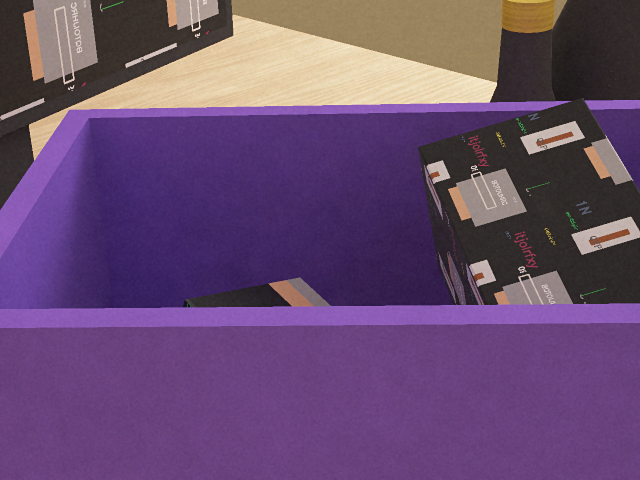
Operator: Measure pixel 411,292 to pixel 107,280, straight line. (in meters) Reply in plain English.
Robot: About 0.149 m.
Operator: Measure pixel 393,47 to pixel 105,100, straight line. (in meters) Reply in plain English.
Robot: About 3.123 m.
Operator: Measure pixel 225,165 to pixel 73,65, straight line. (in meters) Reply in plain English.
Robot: About 0.343 m.
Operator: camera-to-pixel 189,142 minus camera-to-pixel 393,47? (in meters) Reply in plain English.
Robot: -3.721 m, approximately.
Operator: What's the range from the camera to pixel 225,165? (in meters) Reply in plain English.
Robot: Roughly 0.530 m from the viewpoint.
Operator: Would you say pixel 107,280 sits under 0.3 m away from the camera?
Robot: no
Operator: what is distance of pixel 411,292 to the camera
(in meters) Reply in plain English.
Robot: That's 0.556 m.
